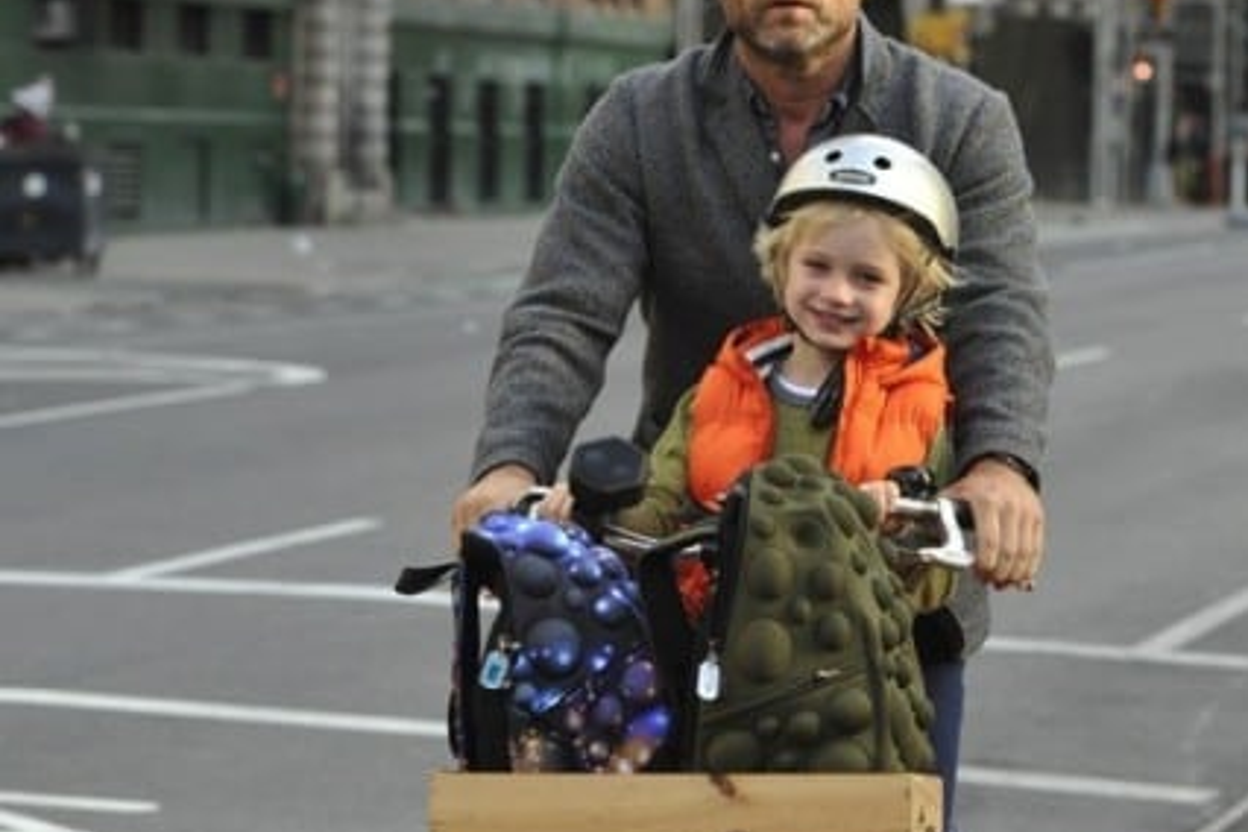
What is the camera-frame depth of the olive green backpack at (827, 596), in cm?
553.5
